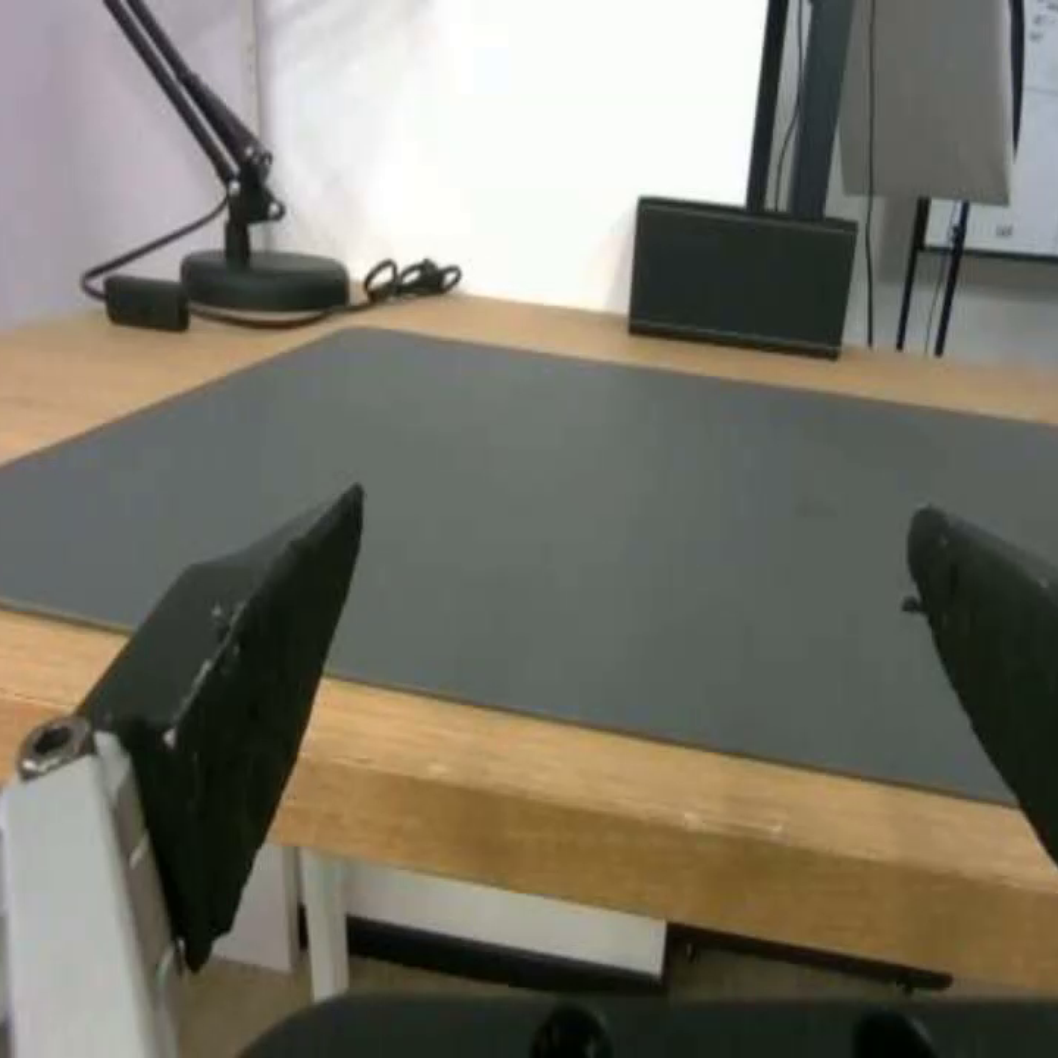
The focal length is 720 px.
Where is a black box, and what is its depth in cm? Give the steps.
Position in the image: (723, 274)
Edge pixels: (633, 263), (847, 290)
Span in pixels = √((847 - 633)² + (290 - 263)²) = 216 px
Physical span ≈ 19.9 cm
Depth = focal length × physical span / span in pixels = 720 × 19.9 / 216 = 66.3 cm
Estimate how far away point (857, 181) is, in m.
1.99
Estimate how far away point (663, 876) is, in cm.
17.8
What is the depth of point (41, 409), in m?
0.35
